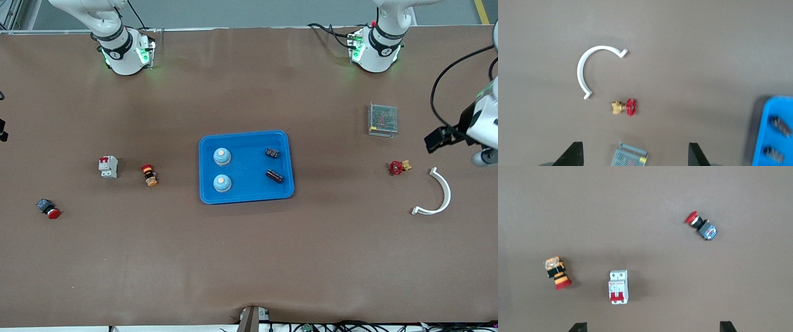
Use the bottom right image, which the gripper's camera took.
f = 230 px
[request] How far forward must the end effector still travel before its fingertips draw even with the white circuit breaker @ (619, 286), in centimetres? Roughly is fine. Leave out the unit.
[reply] 35
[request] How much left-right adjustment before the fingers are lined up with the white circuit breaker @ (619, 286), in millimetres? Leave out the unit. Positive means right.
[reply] -99
